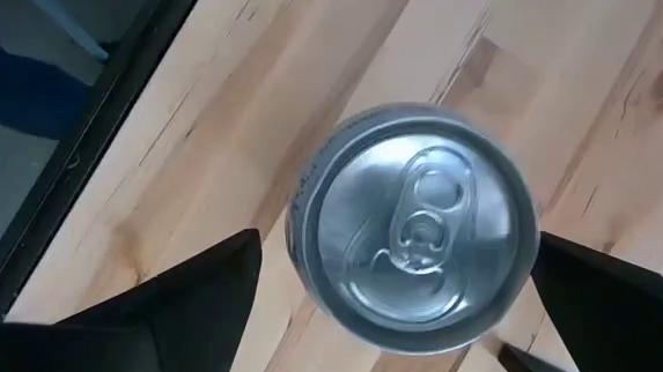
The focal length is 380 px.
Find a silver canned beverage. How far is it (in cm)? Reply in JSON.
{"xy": [413, 228], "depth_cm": 8.8}
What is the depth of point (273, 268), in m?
0.20
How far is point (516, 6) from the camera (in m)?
0.21
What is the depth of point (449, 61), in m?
0.21
